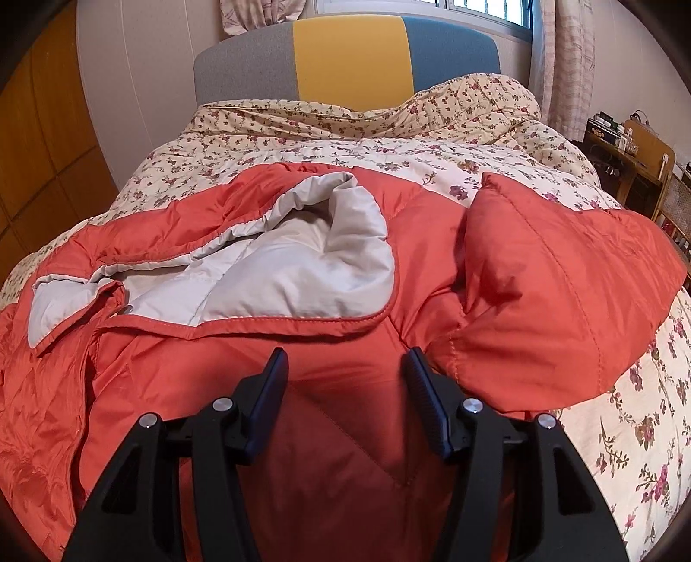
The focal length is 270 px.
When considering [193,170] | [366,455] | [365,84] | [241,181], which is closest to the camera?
[366,455]

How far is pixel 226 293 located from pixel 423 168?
0.785 ft

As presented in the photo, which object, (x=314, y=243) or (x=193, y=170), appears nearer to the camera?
(x=314, y=243)

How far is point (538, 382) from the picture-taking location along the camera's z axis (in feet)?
0.260

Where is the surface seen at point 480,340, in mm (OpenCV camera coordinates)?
(54, 20, 95)

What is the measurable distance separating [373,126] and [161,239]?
717mm

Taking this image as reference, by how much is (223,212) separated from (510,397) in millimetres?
210

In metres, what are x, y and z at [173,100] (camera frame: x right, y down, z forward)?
(-0.847, -0.931, 0.852)

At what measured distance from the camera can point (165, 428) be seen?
0.198 feet

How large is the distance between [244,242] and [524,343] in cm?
16.7

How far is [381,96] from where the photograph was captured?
0.683m

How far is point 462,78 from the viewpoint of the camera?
2.084 ft

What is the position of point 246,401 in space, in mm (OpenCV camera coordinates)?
(-32, 36, 76)

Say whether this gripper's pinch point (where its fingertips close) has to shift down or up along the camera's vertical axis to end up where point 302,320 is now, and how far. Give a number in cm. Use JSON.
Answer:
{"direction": "up", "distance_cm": 2.3}

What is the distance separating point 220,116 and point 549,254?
0.959 m

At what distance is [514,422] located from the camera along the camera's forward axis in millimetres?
65

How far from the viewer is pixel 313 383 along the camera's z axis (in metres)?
0.108

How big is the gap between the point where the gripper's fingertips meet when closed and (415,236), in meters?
0.085

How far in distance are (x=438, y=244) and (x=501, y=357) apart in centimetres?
8.4

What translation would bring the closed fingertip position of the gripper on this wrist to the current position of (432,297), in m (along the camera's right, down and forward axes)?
(0.043, -0.032, 0.002)

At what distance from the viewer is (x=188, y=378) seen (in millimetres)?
107

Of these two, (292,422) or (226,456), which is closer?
(226,456)

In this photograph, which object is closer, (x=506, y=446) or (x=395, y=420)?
(x=506, y=446)

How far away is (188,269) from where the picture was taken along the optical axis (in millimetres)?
155

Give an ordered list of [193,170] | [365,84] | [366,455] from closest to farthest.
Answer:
[366,455], [193,170], [365,84]

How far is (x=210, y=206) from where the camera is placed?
180 millimetres

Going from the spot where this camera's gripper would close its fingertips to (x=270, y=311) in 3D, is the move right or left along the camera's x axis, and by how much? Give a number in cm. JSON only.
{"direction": "left", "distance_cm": 3.6}
